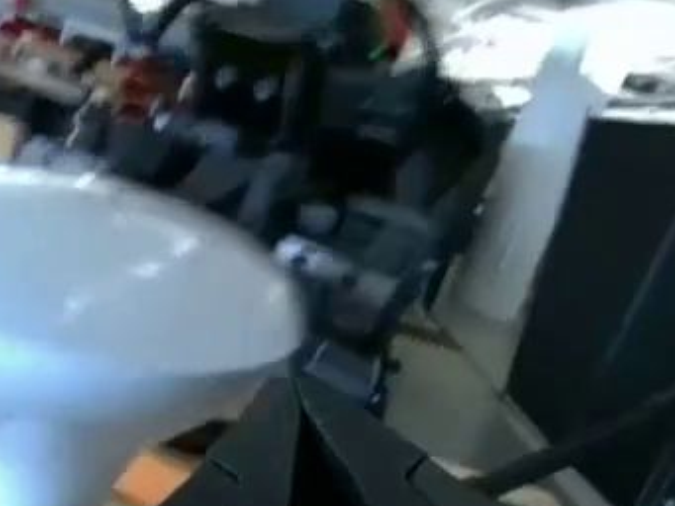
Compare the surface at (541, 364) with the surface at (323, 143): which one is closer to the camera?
surface at (323, 143)

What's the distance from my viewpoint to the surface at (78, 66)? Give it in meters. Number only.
4.64

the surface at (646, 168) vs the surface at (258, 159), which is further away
surface at (646, 168)

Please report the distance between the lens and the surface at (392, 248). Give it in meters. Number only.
0.24

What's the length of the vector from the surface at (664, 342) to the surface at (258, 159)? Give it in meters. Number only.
2.89

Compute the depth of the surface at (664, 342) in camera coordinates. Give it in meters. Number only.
2.77

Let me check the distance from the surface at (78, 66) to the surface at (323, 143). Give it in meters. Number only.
4.97

